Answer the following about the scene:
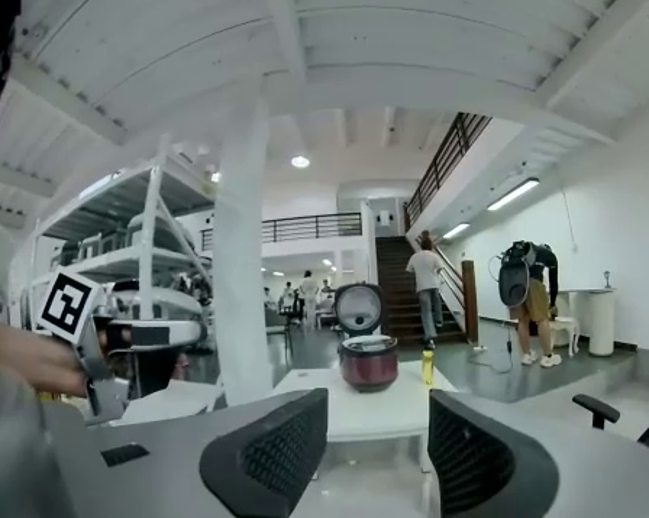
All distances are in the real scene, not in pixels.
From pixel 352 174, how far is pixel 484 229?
410.1 cm

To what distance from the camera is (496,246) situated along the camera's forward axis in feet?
11.470

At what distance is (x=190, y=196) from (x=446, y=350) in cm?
326.5

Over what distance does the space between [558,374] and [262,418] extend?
248.4 centimetres

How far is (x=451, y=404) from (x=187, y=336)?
260 millimetres

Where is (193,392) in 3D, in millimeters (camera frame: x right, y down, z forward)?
(-872, 806, 1188)

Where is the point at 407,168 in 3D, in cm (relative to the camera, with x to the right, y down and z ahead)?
(239.9, -279.9, 610.7)

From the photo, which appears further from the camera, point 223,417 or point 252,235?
point 252,235

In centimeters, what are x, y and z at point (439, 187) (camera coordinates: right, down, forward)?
(219.3, -147.5, 385.0)

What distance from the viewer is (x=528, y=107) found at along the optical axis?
116.6 cm

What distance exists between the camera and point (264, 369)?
1332 mm

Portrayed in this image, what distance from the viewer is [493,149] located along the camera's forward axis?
1.968 metres

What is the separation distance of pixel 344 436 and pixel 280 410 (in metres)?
0.663

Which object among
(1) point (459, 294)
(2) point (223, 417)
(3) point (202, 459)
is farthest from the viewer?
(1) point (459, 294)

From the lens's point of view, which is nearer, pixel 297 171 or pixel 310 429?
pixel 310 429

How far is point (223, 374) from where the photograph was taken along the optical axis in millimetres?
1196

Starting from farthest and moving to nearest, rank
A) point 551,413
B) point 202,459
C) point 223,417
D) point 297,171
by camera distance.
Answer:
1. point 297,171
2. point 551,413
3. point 223,417
4. point 202,459

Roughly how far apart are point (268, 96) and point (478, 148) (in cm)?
250.7

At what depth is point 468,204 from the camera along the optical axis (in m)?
3.547

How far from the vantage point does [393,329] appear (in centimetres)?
329.3

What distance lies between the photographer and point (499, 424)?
4.7 cm

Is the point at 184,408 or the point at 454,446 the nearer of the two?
the point at 454,446

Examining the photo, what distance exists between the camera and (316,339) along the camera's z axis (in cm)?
426.4
